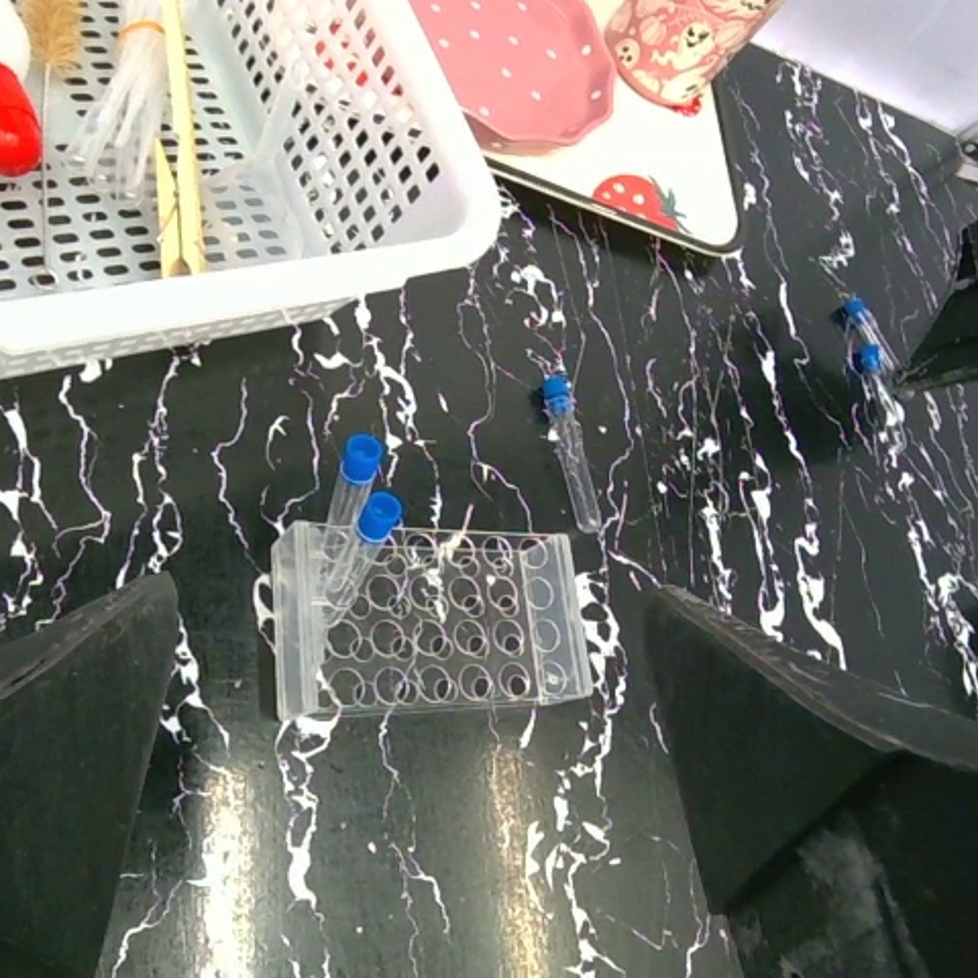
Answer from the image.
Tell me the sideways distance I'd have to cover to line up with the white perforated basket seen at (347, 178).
3.7 centimetres to the left, more or less.
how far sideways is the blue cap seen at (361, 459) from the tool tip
It's 2.1 centimetres to the left.
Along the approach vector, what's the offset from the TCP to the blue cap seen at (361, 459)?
Looks like 10.6 centimetres.
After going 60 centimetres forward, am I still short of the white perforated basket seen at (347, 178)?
nope
